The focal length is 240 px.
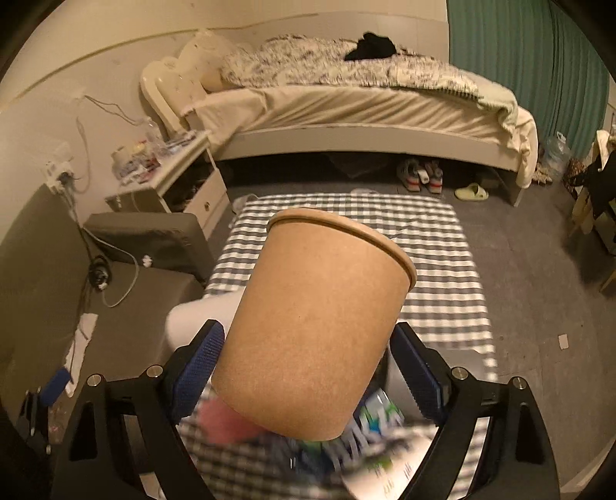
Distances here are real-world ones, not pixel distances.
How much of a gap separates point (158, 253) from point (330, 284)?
0.714 m

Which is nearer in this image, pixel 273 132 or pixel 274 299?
pixel 274 299

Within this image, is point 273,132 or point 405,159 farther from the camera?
point 405,159

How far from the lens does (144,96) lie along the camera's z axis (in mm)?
829

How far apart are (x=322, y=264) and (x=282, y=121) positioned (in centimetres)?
113.1

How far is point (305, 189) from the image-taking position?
1313 mm

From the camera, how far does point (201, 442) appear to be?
19.1 centimetres

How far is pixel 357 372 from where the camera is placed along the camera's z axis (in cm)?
8.7

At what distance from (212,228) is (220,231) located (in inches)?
2.11

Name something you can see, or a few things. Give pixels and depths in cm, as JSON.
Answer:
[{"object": "printed packet", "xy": [379, 419], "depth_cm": 15.1}, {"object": "checked tabletop", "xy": [442, 300], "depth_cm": 27.0}, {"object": "kraft paper cup", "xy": [319, 327], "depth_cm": 8.4}]

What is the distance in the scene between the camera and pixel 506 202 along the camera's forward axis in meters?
1.076

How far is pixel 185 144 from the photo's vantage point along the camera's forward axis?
88.4 cm

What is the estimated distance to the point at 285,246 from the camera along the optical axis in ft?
0.321

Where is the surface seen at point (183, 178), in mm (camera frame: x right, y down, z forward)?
(-628, -402, 1030)

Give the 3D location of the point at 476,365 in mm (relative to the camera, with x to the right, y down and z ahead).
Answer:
(152, 96, 157)

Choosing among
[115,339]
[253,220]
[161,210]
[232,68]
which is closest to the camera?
[253,220]

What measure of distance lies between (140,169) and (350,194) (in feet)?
2.961

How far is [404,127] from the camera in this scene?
907mm
